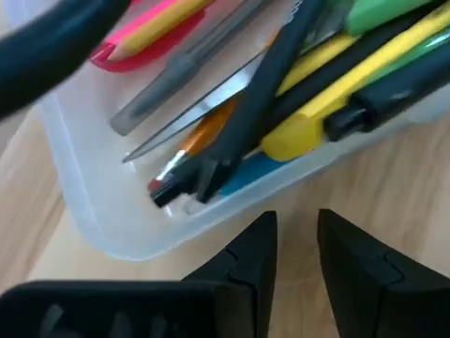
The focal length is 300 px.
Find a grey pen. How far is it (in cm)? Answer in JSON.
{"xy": [182, 67], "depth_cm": 13.3}
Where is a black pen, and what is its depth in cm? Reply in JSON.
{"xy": [388, 95], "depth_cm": 8.2}
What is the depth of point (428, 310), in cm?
4.3
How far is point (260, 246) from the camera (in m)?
0.075
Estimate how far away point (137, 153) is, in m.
0.129
